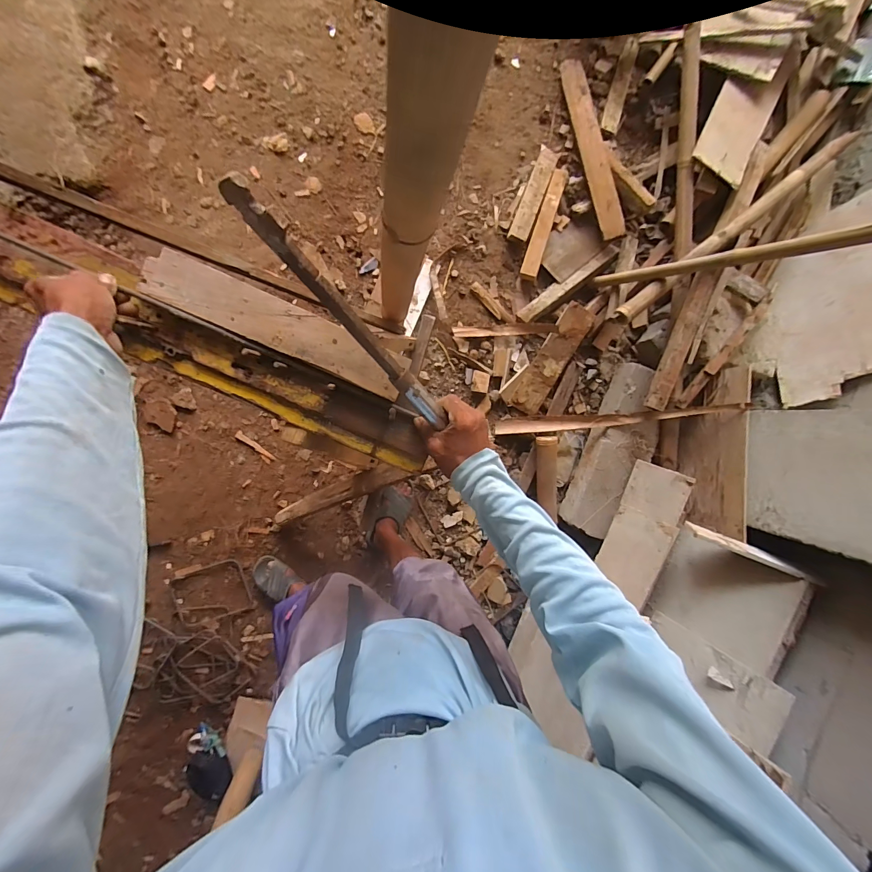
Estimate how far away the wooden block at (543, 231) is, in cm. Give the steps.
Edge pixels: (561, 168), (525, 281)
Physical size ≈ 39.1 cm
Size in pixels = √((561 − 525)² + (281 − 168)²) = 119 px
Focal length ≈ 380 px
Distance = focal length × physical size ÷ size in pixels = 380 × 39.1 ÷ 119 = 124.9 cm
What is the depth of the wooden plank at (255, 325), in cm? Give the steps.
Edge pixels: (140, 273), (391, 384)
Physical size ≈ 34.2 cm
Size in pixels = √((391 − 140)² + (384 − 273)²) = 274 px
Distance = focal length × physical size ÷ size in pixels = 380 × 34.2 ÷ 274 = 47.4 cm
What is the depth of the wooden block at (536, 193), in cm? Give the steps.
Edge pixels: (551, 150), (515, 240)
Physical size ≈ 32.3 cm
Size in pixels = √((551 − 515)² + (240 − 150)²) = 97 px
Distance = focal length × physical size ÷ size in pixels = 380 × 32.3 ÷ 97 = 126.5 cm
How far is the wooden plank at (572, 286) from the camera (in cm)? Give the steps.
Edge pixels: (520, 321), (618, 248)
Physical size ≈ 40.8 cm
Size in pixels = √((618 − 520)² + (321 − 248)²) = 122 px
Distance = focal length × physical size ÷ size in pixels = 380 × 40.8 ÷ 122 = 127.1 cm
